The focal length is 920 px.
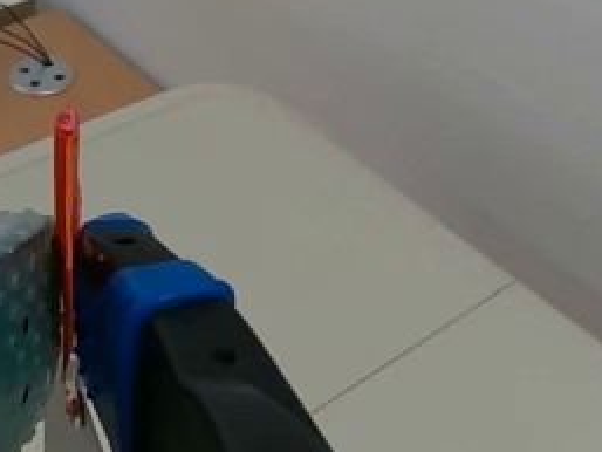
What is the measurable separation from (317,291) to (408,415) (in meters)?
0.09

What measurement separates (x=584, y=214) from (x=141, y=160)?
0.33 m

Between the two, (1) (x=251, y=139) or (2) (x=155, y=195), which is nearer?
(2) (x=155, y=195)

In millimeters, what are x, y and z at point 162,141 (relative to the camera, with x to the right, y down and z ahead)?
(-96, -58, 630)

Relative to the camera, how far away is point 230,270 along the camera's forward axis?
0.55m

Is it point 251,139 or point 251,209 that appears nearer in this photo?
point 251,209

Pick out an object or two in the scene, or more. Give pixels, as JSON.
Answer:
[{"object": "orange handle", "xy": [66, 223]}]

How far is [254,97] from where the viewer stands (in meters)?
0.68

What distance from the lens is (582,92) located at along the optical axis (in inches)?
26.45

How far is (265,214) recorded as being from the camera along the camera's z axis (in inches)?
23.37

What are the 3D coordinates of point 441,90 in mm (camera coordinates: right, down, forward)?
(109, -108, 758)

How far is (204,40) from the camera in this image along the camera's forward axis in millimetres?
955

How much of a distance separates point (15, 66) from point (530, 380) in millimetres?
734

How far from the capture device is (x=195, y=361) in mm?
90

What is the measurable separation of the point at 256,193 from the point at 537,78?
0.23m

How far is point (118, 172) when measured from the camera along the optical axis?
601 mm

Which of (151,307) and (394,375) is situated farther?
(394,375)

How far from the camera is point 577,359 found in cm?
54.7
